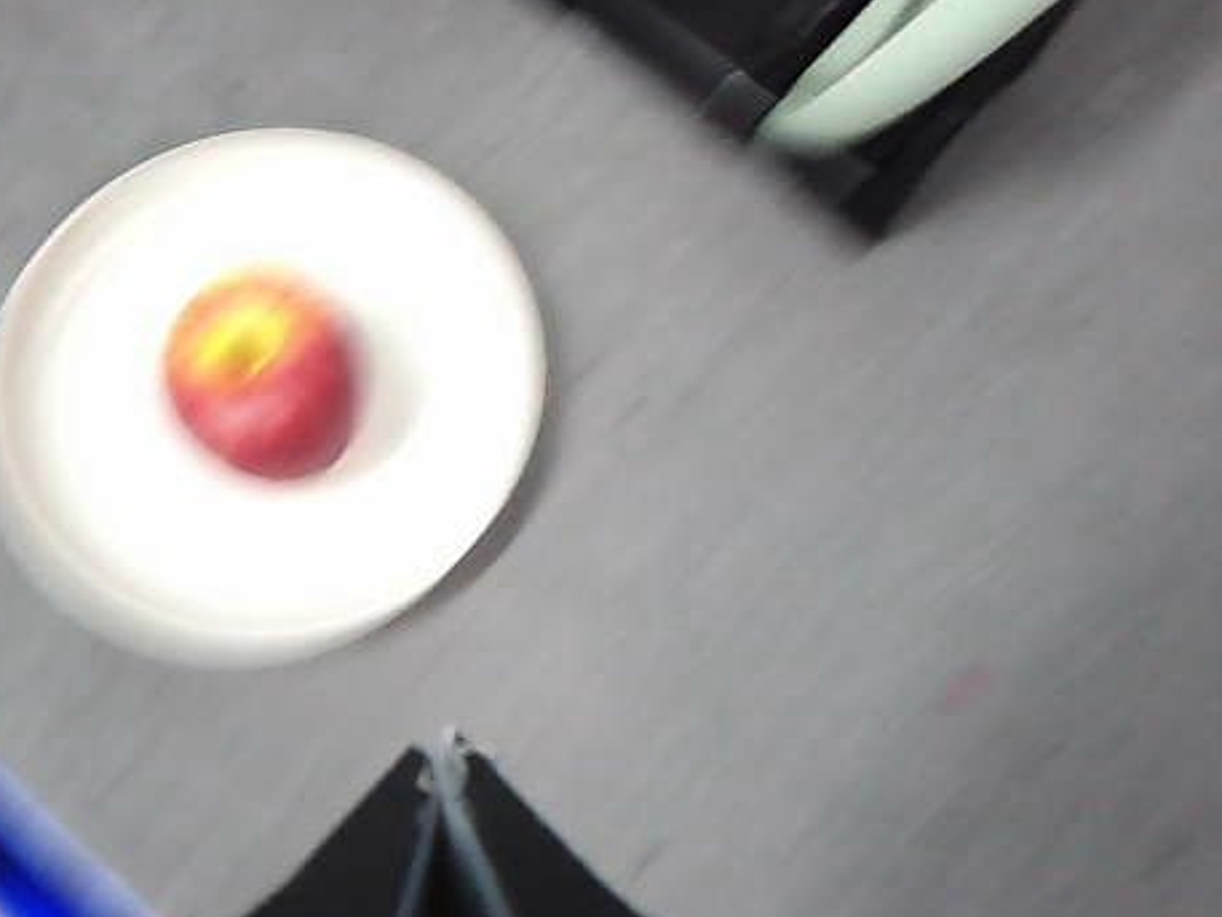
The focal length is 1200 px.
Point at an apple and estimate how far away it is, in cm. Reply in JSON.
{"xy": [258, 364], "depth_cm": 40.1}
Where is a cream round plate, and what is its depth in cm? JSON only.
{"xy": [180, 557], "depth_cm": 44.3}
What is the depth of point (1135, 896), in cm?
41.8
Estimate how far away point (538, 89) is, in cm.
51.3
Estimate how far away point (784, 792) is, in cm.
42.7
